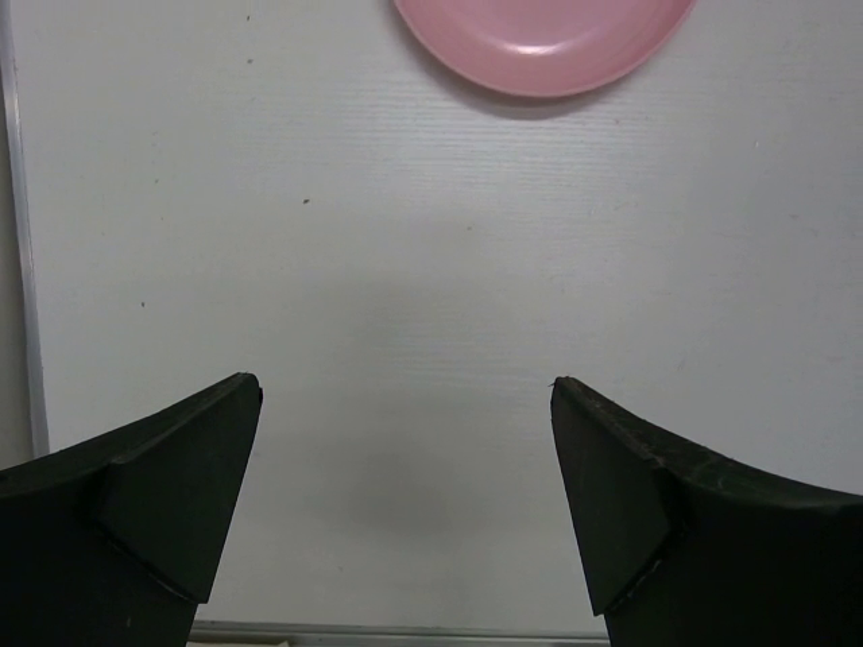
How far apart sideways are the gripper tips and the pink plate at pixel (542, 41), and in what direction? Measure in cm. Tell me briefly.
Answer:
Should be 7.9 cm right.
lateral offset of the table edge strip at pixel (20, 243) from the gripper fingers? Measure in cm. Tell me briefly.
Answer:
Roughly 27.3 cm left.
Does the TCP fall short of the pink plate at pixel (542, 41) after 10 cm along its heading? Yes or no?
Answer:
yes
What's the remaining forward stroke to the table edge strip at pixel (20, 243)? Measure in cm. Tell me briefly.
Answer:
Something like 19.1 cm.
